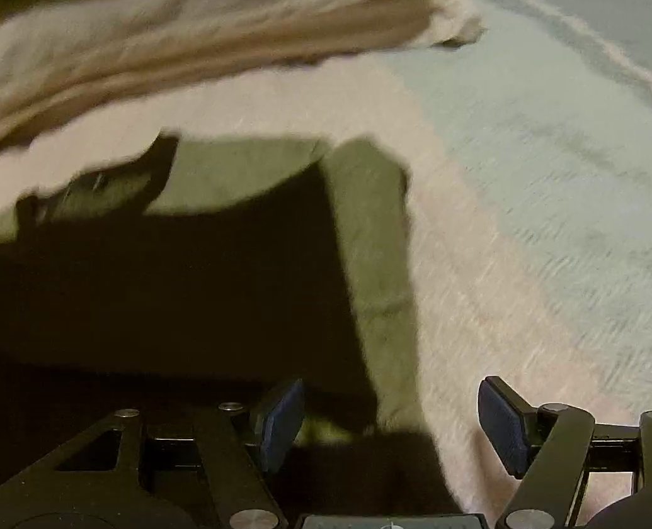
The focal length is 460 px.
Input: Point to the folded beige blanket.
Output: (154, 34)
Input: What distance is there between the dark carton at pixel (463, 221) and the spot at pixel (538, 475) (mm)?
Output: not in frame
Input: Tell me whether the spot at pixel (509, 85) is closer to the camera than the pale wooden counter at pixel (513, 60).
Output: not in view
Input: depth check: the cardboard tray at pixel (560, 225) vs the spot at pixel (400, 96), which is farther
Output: not found
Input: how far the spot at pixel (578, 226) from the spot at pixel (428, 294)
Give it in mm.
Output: 96
